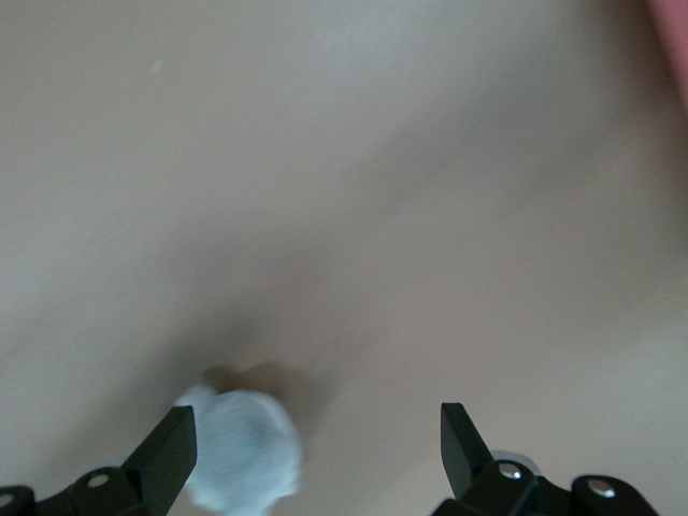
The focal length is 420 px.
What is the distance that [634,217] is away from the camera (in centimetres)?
33.0

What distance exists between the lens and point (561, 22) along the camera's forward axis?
0.285 metres

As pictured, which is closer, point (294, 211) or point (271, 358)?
point (294, 211)

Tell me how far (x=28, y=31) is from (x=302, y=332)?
26.7 cm

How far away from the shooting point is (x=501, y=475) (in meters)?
0.102

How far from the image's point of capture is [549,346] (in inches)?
13.97

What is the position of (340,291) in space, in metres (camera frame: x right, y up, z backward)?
(-0.005, -0.025, -0.323)

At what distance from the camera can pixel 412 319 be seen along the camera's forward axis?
335 mm

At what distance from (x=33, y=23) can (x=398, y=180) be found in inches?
9.92

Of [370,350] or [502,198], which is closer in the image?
[502,198]

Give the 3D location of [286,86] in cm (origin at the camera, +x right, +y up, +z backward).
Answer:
(-4.0, 11.7, -27.9)

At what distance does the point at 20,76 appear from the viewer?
262 mm

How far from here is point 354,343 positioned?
336mm

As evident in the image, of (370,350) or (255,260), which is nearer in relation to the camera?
(255,260)

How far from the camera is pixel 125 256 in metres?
0.299

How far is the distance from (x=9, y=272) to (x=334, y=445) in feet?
0.932

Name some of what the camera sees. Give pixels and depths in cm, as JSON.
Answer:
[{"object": "plush", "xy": [242, 445], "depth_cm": 29.2}]

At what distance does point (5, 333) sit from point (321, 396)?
0.242 metres
